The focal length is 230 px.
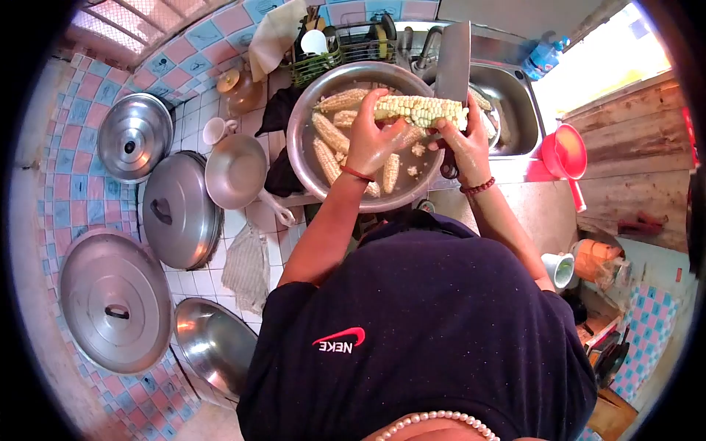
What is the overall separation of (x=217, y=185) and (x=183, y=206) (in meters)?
0.15

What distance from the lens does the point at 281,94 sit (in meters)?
0.59

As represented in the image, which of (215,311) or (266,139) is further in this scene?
(215,311)

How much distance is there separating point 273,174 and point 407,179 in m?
0.38

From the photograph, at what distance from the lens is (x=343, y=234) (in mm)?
341

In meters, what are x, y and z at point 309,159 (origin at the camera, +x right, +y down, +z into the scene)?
(-0.121, -0.153, 0.532)

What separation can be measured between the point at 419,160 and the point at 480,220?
0.25m

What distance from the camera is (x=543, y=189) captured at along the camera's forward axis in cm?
128.2

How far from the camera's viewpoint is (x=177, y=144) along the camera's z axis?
62.5 centimetres

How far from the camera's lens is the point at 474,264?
19.1cm

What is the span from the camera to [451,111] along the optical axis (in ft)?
0.86

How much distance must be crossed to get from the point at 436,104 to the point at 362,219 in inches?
42.76

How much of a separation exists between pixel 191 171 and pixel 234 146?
19.5 centimetres

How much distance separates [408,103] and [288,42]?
1.343 feet

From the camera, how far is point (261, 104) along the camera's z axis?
0.62 metres

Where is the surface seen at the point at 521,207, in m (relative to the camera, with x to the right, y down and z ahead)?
(1.147, -0.105, 1.301)

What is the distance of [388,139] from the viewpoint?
311 mm

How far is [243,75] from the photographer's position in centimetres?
49.9

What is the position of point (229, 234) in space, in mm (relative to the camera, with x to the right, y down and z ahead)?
(-414, 40, 641)
